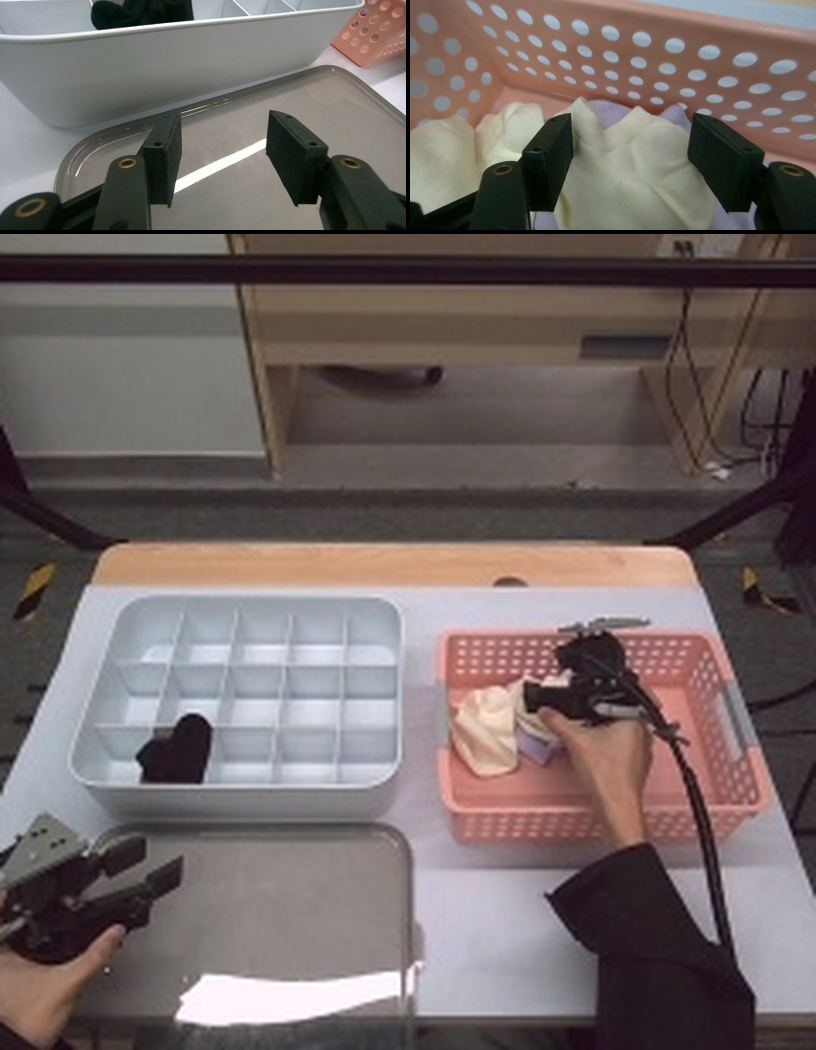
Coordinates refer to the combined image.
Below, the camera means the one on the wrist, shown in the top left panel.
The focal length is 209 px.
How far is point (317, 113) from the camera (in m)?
0.205
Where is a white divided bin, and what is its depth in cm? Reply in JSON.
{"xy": [167, 62], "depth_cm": 13.1}
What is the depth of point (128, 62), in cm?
11.7
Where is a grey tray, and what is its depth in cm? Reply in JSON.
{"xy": [345, 115], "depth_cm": 21.1}
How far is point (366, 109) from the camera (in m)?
0.222
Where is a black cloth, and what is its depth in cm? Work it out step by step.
Pixel: (143, 12)
Edge pixels: (91, 14), (192, 14)
Span in the image = 192 - 91 = 101 px
Physical span ≈ 6.2 cm
Depth = focal length × physical span / span in the image = 209 × 6.2 / 101 = 12.8 cm
